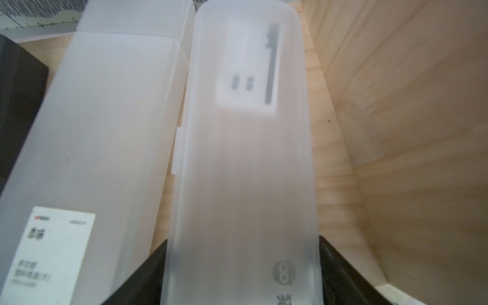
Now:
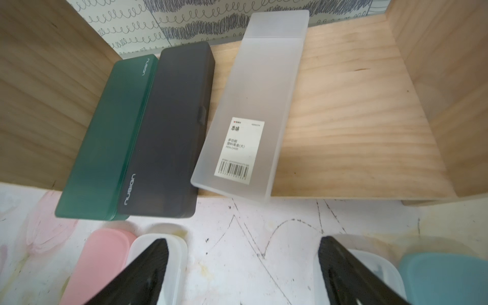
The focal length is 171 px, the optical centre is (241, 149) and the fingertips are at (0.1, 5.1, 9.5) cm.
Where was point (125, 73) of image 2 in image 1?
out of view
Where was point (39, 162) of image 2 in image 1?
out of view
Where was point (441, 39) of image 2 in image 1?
[366, 53]
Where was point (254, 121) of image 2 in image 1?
[76, 214]
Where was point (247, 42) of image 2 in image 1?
[80, 40]
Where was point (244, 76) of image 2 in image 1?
[68, 111]
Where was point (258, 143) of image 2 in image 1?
[78, 268]
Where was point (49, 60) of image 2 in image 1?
out of view
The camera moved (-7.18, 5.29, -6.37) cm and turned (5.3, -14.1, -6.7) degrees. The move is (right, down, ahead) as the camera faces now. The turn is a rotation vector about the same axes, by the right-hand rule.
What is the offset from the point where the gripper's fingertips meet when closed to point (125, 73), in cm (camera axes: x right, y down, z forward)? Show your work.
Match in image 1: out of view, so can't triangulate
Estimated depth ≈ 22.8 cm
Right of the camera ≈ -15.5 cm
Down from the camera ≈ -9.4 cm
From the fingertips = (right, down, depth) - fingertips = (-15.5, -9.4, 22.8) - (0.1, 5.1, 9.5) = (-15.6, -14.5, 13.3) cm
If I closed now, would that point be between the fingertips? no
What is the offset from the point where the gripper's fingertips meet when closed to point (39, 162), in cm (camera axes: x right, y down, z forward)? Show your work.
Match in image 1: out of view, so can't triangulate
Estimated depth ≈ 17.6 cm
Right of the camera = (x - centre x) · depth / focal length = (39 - 241) · 17.6 / 171 = -20.8 cm
Down from the camera = (y - centre y) · depth / focal length = (162 - 149) · 17.6 / 171 = 1.3 cm
From the fingertips = (right, down, depth) - fingertips = (-20.8, 1.3, 17.6) - (0.1, 5.1, 9.5) = (-20.9, -3.8, 8.1) cm
If I closed now, would that point be between the fingertips? no
